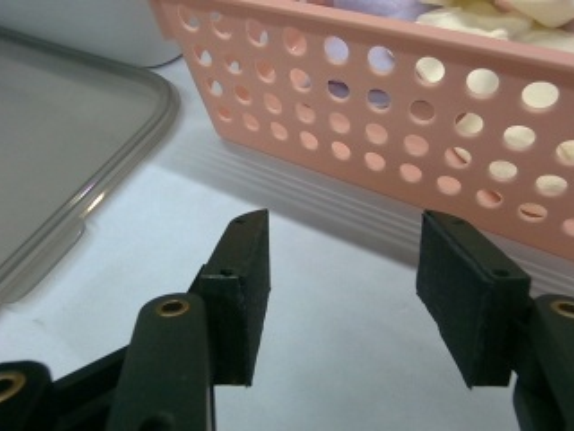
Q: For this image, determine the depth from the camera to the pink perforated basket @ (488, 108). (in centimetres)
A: 10.9 cm.
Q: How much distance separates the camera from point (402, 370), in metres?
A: 0.129 m.
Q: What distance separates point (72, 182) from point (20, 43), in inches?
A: 6.2 in.
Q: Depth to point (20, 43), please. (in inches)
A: 11.2 in.
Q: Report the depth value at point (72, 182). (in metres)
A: 0.200 m.
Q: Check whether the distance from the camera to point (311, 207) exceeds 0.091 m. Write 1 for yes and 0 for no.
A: 1
